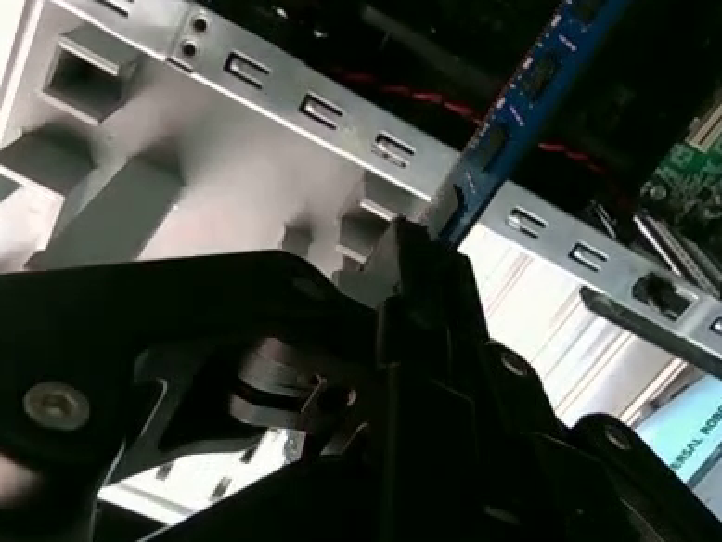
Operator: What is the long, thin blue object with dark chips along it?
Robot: It is a circuit board that looks like a computer memory module.
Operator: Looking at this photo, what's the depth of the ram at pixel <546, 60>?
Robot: about 15.8 cm
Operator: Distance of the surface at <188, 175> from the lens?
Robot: about 38.1 cm
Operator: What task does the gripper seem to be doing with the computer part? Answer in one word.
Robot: Grasping
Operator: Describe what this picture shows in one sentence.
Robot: A black robotic gripper reaches toward a blue circuit board near the slotted metal frame of an open computer case, with a red wire and a green circuit board in the background.
